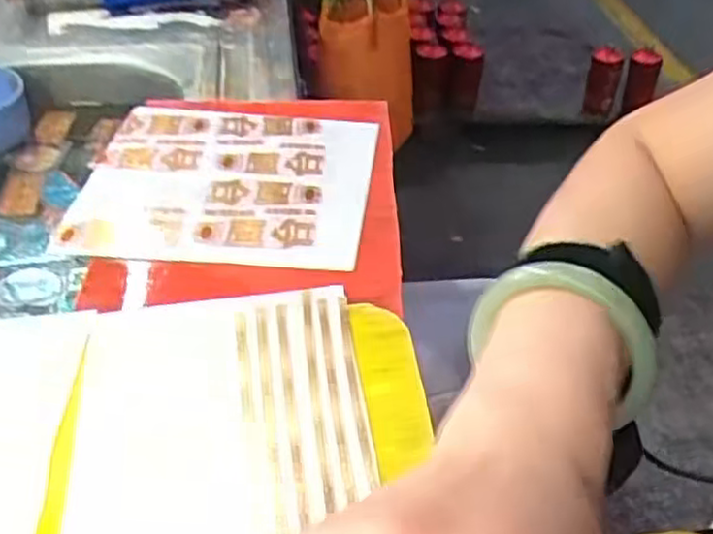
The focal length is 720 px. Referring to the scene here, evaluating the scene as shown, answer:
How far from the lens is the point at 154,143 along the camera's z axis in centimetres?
64.4

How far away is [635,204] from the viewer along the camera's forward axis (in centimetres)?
32.4

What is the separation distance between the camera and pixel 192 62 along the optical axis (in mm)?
776

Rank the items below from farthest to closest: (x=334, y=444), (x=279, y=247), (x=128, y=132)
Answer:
(x=128, y=132) → (x=279, y=247) → (x=334, y=444)

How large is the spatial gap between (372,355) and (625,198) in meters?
0.183

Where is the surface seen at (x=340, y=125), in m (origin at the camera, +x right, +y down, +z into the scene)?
(-0.012, -0.126, 0.663)

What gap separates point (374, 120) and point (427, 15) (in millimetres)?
1813

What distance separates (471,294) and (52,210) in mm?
691

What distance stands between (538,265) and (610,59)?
2092mm

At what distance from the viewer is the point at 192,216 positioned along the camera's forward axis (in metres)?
0.561

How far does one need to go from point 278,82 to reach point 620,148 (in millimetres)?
465

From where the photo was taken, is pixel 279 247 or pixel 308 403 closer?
pixel 308 403

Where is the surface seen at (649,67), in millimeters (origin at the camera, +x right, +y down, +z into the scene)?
(912, -622, 2190)

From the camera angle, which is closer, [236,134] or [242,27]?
[236,134]

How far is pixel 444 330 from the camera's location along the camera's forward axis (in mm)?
1166

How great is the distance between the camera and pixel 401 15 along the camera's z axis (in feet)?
3.502

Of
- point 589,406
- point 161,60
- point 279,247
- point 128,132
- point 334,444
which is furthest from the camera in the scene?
point 161,60

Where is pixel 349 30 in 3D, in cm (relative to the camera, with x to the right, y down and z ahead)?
(-0.6, -33.4, 105.7)

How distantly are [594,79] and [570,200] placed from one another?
2079 mm

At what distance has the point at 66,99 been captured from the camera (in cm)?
83.3

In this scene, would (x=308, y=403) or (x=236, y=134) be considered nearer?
(x=308, y=403)

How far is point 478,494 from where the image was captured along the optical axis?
17.0cm

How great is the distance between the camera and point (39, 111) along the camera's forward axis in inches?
33.02
